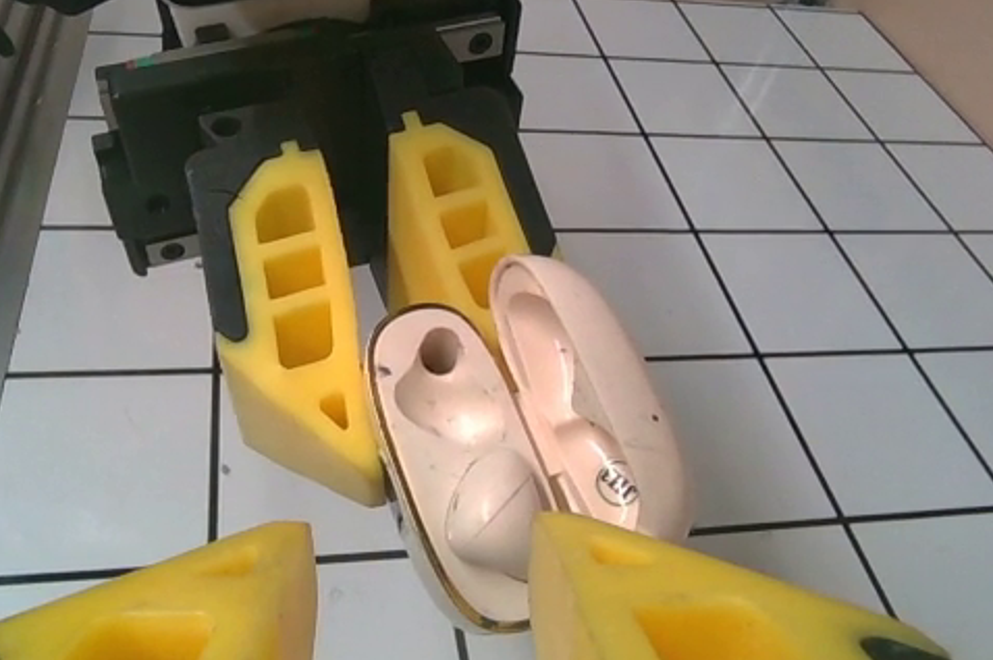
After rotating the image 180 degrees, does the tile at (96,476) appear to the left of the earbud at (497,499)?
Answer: no
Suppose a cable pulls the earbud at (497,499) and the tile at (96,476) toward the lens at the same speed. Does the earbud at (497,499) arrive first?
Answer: yes
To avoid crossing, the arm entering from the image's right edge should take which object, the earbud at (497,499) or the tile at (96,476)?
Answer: the earbud
